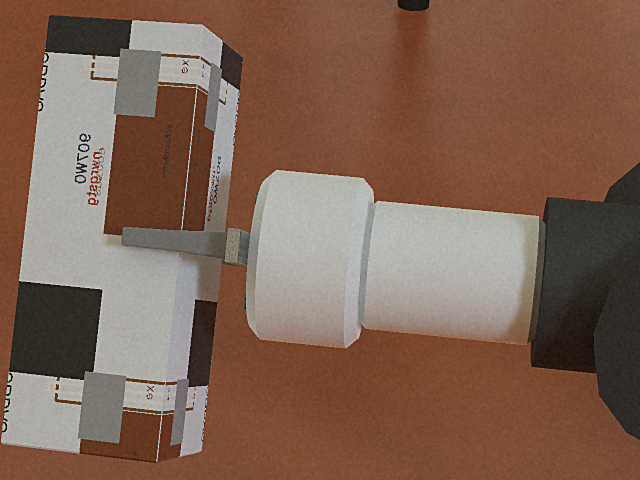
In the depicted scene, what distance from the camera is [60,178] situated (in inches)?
24.82

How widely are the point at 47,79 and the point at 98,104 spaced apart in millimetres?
25

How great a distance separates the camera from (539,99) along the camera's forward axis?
3.813 ft

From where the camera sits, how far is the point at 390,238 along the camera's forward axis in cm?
62.3

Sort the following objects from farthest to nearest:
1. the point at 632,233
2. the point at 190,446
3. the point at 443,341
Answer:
the point at 443,341 → the point at 190,446 → the point at 632,233

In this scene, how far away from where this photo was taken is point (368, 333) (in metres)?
0.871

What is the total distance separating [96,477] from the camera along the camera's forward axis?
751mm

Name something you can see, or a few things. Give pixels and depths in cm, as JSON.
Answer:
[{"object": "box", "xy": [95, 293], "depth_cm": 62.4}]

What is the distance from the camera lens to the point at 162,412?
0.615 metres

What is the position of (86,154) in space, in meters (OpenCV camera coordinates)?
(-0.097, -0.036, 0.629)

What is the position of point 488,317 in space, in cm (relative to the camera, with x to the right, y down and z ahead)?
(6.9, 3.2, 62.1)

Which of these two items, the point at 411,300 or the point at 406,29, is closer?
the point at 411,300

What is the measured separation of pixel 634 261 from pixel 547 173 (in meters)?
0.461

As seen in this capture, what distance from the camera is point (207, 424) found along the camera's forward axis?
791 mm

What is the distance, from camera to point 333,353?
2.796ft

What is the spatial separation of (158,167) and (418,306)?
12.1 cm

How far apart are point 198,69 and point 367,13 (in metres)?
0.702

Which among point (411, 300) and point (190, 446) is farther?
point (190, 446)
